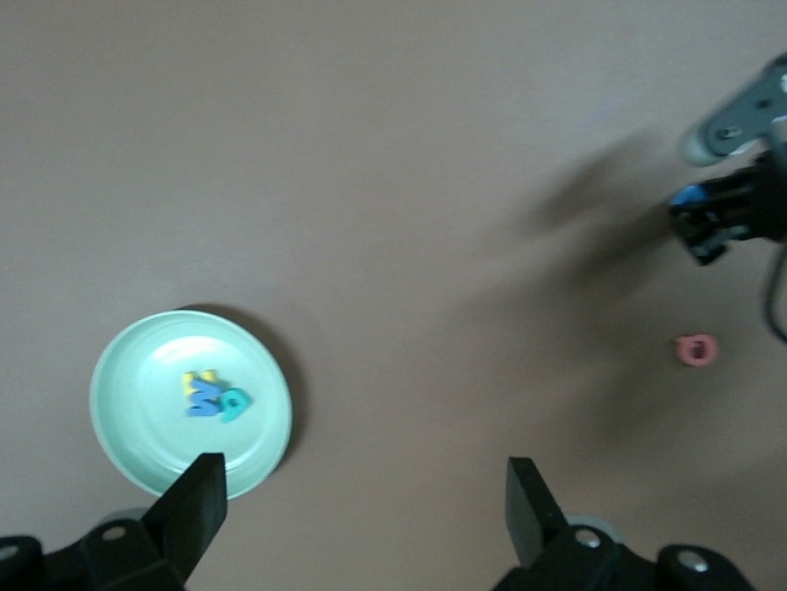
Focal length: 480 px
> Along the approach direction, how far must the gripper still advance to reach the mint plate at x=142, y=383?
about 31.8 centimetres
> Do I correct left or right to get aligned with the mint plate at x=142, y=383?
left
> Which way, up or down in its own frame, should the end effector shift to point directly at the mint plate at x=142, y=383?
down
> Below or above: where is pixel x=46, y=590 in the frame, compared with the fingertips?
below
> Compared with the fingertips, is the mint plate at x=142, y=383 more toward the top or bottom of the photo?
top
